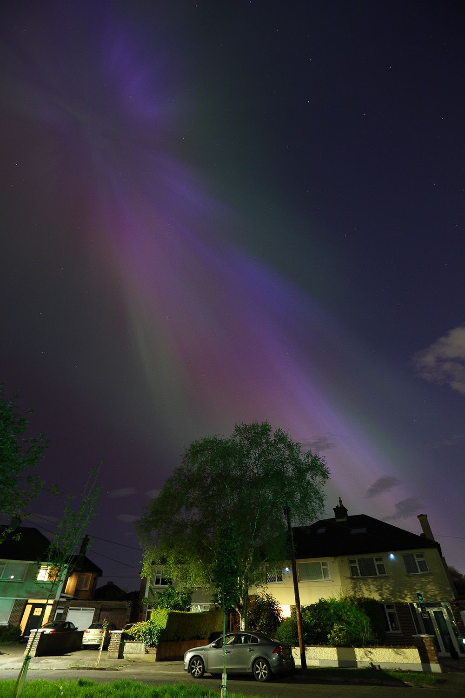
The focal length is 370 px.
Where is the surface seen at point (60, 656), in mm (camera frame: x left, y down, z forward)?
(10362, 18550, 22328)

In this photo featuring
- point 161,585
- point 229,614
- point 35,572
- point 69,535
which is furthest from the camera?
point 161,585

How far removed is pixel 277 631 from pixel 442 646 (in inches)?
443

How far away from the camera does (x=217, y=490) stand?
26891 mm

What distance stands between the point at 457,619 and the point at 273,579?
14.4 meters

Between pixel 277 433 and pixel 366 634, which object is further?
pixel 277 433

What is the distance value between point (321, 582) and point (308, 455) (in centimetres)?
1247

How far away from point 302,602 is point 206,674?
16716 millimetres

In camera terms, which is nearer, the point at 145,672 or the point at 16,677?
the point at 16,677

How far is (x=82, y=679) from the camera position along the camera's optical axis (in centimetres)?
1264

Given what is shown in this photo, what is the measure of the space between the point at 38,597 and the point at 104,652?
19633mm

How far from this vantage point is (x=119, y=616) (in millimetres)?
40281

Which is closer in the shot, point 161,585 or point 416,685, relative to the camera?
point 416,685

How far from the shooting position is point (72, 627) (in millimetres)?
32344

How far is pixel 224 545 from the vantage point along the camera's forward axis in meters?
12.4

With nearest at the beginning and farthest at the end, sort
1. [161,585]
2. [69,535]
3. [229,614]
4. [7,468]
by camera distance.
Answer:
1. [69,535]
2. [7,468]
3. [229,614]
4. [161,585]

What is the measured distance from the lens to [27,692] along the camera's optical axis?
33.1 feet

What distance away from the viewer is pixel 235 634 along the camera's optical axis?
51.9ft

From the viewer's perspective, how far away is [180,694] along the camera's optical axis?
429 inches

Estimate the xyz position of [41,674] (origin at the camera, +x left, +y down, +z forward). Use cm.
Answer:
(814, 1381, 1574)

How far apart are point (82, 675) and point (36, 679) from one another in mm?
2626

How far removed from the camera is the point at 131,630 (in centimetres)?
2455

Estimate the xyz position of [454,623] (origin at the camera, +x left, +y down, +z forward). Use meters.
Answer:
(-14.85, 18.37, 24.77)
